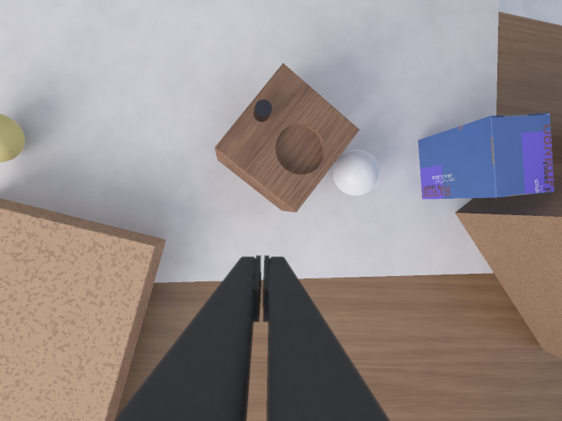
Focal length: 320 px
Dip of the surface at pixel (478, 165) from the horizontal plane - 90 deg
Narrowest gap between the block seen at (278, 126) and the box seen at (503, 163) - 9.3 cm
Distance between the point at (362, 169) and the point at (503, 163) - 10.5 cm
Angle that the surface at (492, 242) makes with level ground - 90 deg
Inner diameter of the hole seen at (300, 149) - 3.9 cm
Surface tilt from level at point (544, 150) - 0 deg
